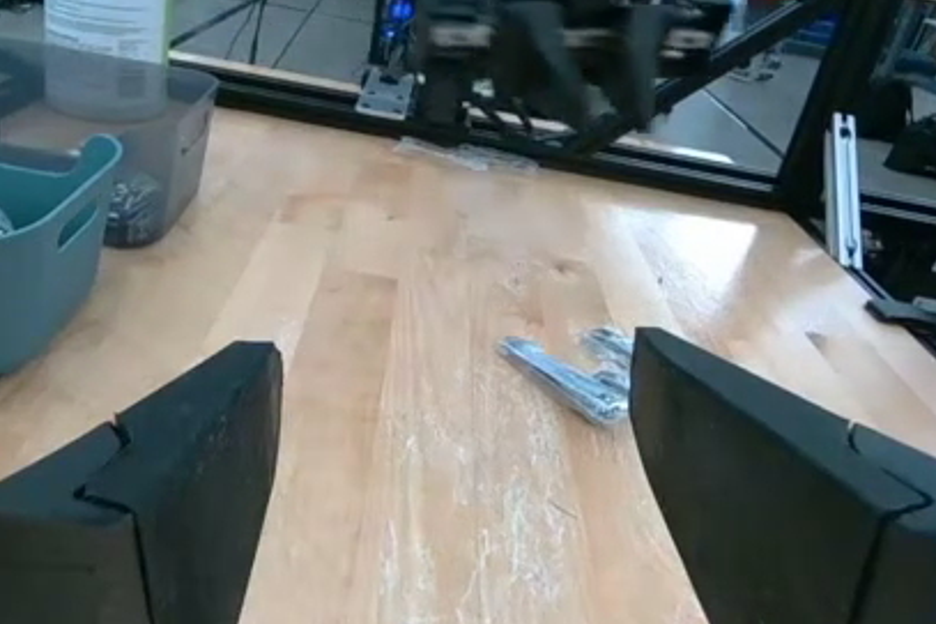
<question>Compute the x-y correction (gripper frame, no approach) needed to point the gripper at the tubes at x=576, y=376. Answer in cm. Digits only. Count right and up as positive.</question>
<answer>8.9, -15.4</answer>
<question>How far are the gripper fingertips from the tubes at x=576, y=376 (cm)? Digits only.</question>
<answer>30.3</answer>
